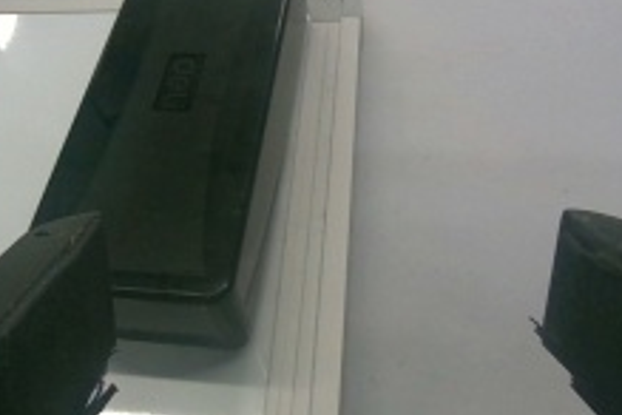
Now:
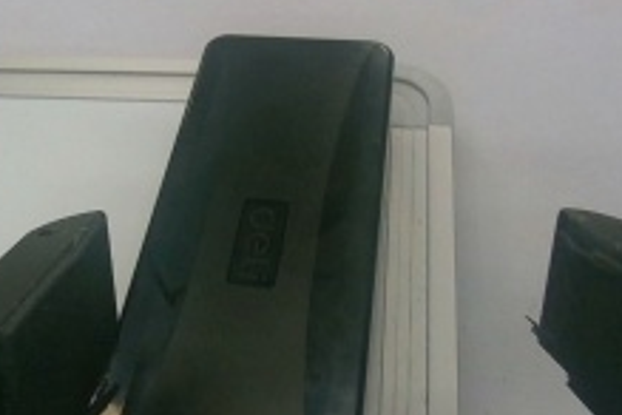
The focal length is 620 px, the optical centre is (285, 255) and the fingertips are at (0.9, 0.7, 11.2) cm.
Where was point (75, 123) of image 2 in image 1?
[40, 32]
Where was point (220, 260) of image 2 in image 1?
[148, 94]
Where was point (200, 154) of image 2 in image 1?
[135, 26]
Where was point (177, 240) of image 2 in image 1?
[114, 84]
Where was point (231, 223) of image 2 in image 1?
[159, 69]
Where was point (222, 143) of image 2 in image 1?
[153, 17]
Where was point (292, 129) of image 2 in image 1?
[212, 5]
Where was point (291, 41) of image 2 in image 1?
out of view
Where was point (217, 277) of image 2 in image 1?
[145, 105]
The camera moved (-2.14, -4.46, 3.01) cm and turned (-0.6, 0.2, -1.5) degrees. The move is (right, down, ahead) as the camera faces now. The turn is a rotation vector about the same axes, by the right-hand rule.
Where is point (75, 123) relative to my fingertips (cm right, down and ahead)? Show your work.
In image 1: (40, 32)
Lens distortion: small
With the camera's turn undone = (40, 32) rotated by (0.6, -0.2, 1.5) degrees = (43, 18)
Disparity in y = 18 − 123 = -105 px
Pixels from centre = 18 − 255 = -237 px
Depth = (focal length × move down − pixels from centre × move ahead) ÷ disparity = (620 × (-4.46) − (-237) × 3.01) ÷ (-105) = (-2765.2 − (-713.37)) ÷ (-105) = -2051.83 ÷ (-105) = 19.5 cm
Right of the camera = (x − centre x) × depth ÷ focal length = (75 − 285) × 19.5 ÷ 620 = -6.6 cm
Down from the camera = (y − centre y) × depth ÷ focal length = (123 − 255) × 19.5 ÷ 620 = -4.2 cm
From the fingertips = (right, down, depth) − fingertips = (-6.6, -4.2, 19.5) − (0.9, 0.7, 11.2) = (-7.5, -4.9, 8.3) cm
Would the fingertips close on that exact spot? no
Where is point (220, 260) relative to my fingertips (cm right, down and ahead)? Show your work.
In image 1: (148, 94)
Lens distortion: small
With the camera's turn undone = (148, 94) rotated by (0.6, -0.2, 1.5) degrees = (150, 83)
Disparity in y = 83 − 260 = -177 px
Pixels from centre = 83 − 255 = -172 px
Depth = (focal length × move down − pixels from centre × move ahead) ÷ disparity = (620 × (-4.46) − (-172) × 3.01) ÷ (-177) = (-2765.2 − (-517.72)) ÷ (-177) = -2247.48 ÷ (-177) = 12.7 cm
Right of the camera = (x − centre x) × depth ÷ focal length = (220 − 285) × 12.7 ÷ 620 = -1.3 cm
Down from the camera = (y − centre y) × depth ÷ focal length = (260 − 255) × 12.7 ÷ 620 = 0.1 cm
From the fingertips = (right, down, depth) − fingertips = (-1.3, 0.1, 12.7) − (0.9, 0.7, 11.2) = (-2.2, -0.6, 1.5) cm
Would the fingertips close on that exact spot? no
